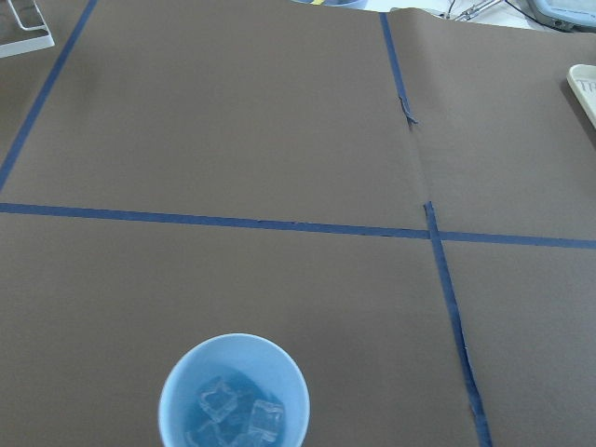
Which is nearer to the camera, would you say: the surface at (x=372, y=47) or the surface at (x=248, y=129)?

The surface at (x=248, y=129) is closer.

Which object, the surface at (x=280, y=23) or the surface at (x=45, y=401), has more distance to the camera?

The farther one is the surface at (x=280, y=23).

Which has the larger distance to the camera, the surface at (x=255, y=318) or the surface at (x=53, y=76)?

That's the surface at (x=53, y=76).

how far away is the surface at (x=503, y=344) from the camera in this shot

It's about 0.353 metres away.

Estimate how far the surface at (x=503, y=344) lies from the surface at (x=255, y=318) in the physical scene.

Best guess: 0.203 metres.

